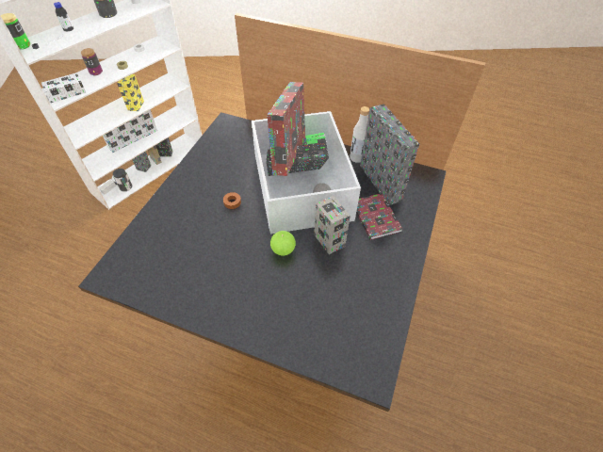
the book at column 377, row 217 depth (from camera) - 4.7 feet.
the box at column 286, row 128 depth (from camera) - 4.1 feet.
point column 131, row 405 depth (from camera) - 6.0 feet.
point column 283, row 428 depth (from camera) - 5.8 feet.
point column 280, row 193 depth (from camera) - 4.9 feet.
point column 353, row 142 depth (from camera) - 5.1 feet.
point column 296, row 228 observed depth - 4.6 feet.
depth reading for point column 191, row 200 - 4.9 feet.
